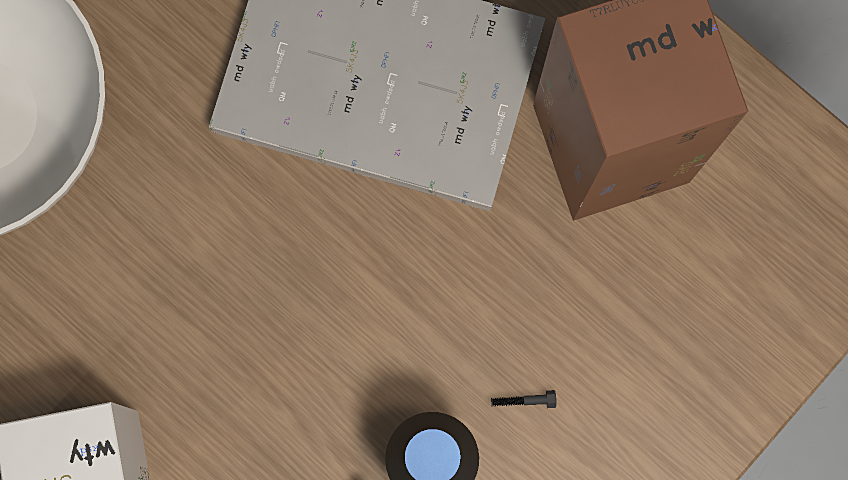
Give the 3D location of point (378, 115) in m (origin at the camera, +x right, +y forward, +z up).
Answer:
(-0.028, 1.079, 0.077)

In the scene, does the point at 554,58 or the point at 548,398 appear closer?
the point at 554,58

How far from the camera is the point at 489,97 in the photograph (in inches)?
42.53

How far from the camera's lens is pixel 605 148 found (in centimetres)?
88.7

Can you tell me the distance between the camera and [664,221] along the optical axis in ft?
3.56

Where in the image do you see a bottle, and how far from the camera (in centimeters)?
[432, 449], 94.4 centimeters

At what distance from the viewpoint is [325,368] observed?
1072 mm

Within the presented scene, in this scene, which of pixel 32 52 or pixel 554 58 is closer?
pixel 554 58

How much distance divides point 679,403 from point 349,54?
0.970ft

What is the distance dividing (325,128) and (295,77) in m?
0.04

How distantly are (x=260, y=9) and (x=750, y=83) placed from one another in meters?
0.31

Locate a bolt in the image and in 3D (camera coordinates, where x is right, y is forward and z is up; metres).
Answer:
(528, 400), at (0.063, 1.062, -0.097)

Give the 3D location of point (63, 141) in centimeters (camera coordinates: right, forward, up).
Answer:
(-22.3, 108.0, 6.1)

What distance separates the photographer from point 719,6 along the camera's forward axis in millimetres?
1881

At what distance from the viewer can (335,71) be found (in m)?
1.08

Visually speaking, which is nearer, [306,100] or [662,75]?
[662,75]

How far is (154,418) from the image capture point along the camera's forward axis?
42.03 inches

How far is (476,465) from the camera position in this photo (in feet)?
3.21

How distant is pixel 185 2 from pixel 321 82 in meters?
0.10
